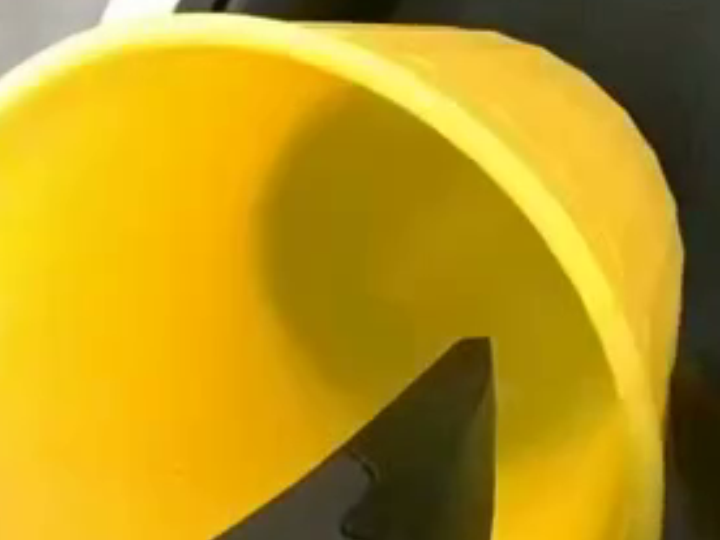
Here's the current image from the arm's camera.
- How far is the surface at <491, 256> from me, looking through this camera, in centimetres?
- 17.0 centimeters
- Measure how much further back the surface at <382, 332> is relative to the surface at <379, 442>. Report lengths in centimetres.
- 9.8 centimeters
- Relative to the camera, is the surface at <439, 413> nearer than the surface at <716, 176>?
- yes
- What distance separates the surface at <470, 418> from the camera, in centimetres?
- 8.3 centimeters
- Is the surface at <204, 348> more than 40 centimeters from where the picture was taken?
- no
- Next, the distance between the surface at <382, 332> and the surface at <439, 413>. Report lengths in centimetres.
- 9.2 centimeters
